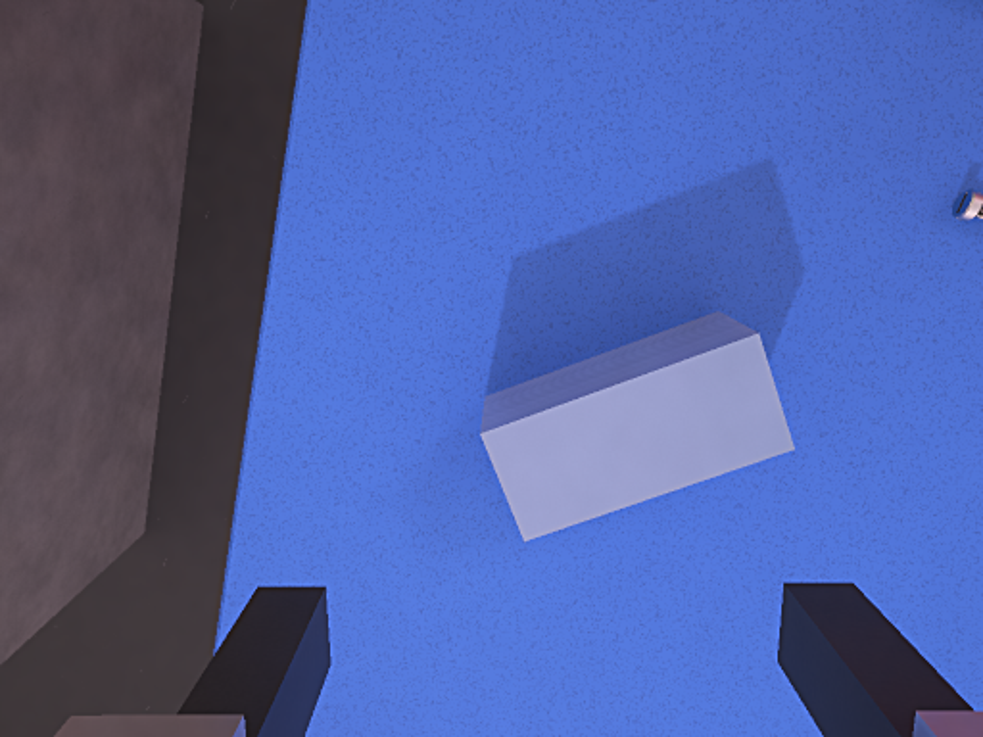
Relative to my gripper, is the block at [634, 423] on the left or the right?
right
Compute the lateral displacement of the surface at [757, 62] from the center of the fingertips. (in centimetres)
8.6 right
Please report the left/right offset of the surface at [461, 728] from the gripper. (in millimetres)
27 left
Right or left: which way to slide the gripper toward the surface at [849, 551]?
right
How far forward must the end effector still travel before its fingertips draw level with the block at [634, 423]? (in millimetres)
118
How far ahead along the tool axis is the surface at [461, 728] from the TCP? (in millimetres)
171
